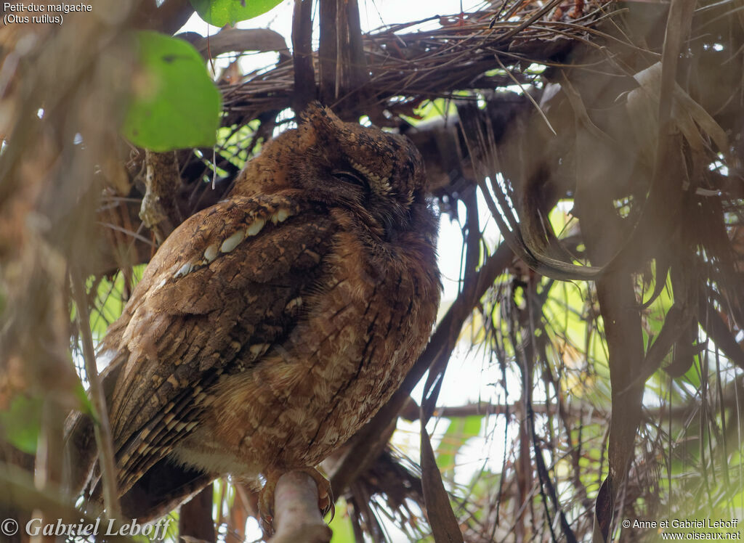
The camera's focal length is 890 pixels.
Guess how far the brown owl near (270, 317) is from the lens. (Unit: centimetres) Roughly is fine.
About 35 cm from the camera.

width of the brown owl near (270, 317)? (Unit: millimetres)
Roughly 108 mm.

